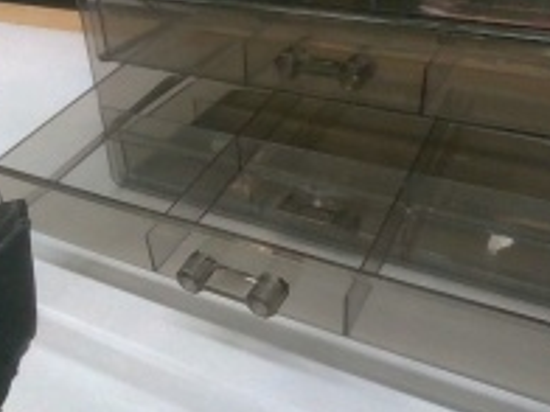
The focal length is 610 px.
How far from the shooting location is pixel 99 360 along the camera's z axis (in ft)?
0.734

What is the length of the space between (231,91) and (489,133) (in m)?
0.102

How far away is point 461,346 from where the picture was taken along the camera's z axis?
17.4 cm

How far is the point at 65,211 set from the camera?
219 millimetres

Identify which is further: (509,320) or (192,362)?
(192,362)

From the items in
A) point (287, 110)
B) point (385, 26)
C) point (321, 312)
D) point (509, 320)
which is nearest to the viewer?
point (509, 320)

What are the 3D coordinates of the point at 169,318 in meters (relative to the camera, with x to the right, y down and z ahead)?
(-0.042, 0.044, 0.240)

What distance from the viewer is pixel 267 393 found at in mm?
211

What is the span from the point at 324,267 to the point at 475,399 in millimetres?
75

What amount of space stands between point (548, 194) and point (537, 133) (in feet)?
0.078

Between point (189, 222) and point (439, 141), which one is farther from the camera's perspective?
point (439, 141)

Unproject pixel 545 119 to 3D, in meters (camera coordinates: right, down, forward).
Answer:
(0.089, -0.029, 0.206)

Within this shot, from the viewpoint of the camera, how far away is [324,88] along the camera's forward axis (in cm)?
23.1

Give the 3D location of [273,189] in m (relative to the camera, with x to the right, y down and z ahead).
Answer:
(-0.001, -0.008, 0.269)

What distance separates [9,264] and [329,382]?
0.157m

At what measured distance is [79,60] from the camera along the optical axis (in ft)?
1.504

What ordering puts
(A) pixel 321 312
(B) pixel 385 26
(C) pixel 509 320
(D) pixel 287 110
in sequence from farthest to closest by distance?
(D) pixel 287 110 > (B) pixel 385 26 > (A) pixel 321 312 > (C) pixel 509 320

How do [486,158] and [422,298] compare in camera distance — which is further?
[486,158]

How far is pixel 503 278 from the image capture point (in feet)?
0.795

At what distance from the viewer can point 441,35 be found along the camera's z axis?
20.5cm

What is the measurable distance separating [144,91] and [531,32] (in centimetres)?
16.0

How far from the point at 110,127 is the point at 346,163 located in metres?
0.121

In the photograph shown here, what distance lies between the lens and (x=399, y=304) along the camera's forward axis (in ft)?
0.576
